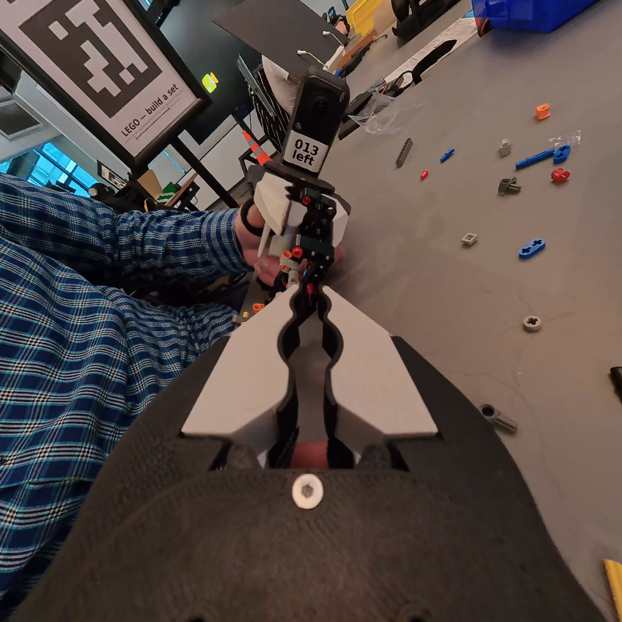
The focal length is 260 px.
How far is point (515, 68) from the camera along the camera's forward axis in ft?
1.035

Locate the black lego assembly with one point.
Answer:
[311, 235]

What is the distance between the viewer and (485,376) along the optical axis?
142 millimetres

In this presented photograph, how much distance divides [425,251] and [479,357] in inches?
4.24

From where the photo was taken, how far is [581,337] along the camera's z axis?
12.8cm

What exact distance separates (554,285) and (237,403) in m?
0.182

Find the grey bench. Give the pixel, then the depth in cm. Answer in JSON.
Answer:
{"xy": [437, 353], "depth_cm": 16.6}

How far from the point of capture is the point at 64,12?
1.506ft

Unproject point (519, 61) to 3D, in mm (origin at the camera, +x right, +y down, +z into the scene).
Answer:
(256, -306, 320)

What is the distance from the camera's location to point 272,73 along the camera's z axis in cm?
122.2

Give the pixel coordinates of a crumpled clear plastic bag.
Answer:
(380,114)

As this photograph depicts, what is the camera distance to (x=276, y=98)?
1.422m

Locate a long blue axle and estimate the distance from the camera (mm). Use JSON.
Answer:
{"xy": [535, 158], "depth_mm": 207}

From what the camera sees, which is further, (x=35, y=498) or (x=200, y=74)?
(x=200, y=74)

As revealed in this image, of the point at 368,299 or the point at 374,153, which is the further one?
the point at 374,153

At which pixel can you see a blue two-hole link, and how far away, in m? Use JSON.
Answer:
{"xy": [532, 249], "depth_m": 0.165}

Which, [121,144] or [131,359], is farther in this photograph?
[121,144]

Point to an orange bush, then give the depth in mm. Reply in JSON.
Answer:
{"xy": [542, 111], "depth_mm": 231}

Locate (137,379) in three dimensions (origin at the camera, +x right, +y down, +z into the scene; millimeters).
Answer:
(-162, 64, 243)

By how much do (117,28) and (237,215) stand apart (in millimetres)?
548

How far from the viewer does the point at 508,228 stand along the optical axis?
190mm

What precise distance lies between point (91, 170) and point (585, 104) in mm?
6614

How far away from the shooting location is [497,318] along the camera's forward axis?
0.156 metres
